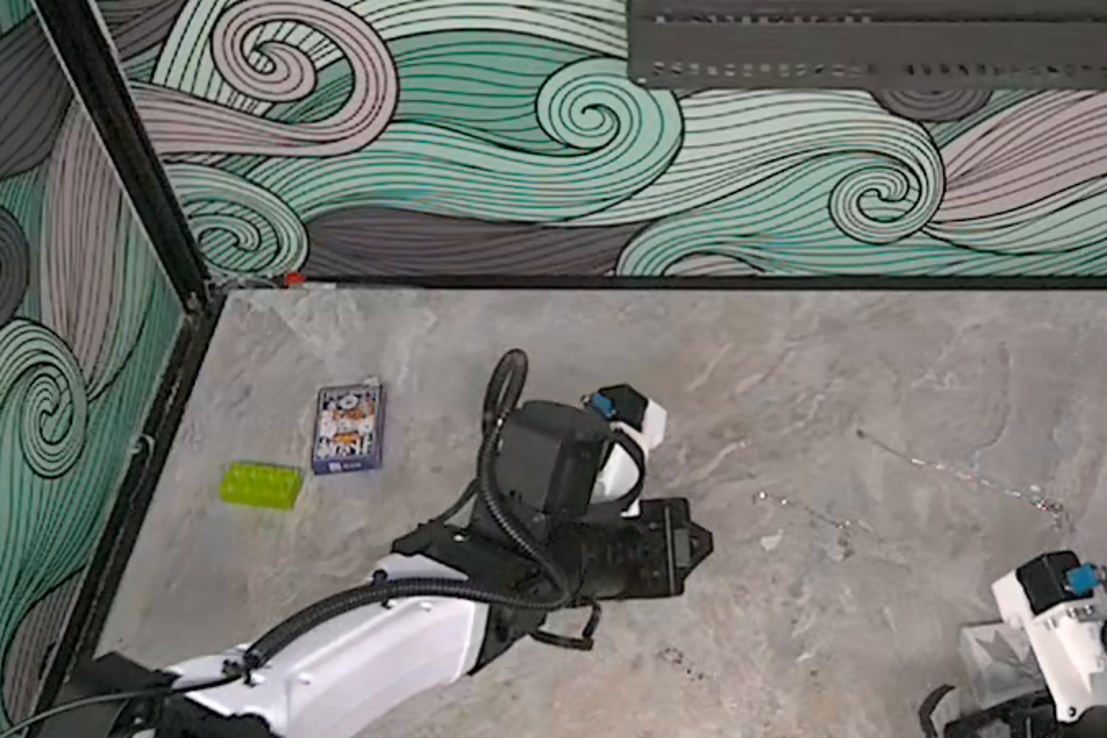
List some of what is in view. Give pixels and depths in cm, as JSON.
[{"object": "blue playing card box", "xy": [348, 415], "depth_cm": 110.5}, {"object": "green toy building brick", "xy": [241, 486], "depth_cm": 105.4}]
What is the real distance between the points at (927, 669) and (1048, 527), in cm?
18.2
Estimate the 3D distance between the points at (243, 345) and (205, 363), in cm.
4.0
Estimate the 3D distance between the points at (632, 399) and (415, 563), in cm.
23.4
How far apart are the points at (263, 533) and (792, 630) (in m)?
0.47
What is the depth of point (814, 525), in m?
1.04
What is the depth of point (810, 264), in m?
1.27
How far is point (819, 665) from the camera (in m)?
0.96
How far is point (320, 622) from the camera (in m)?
0.56
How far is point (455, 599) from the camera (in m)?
0.62
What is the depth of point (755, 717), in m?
0.93
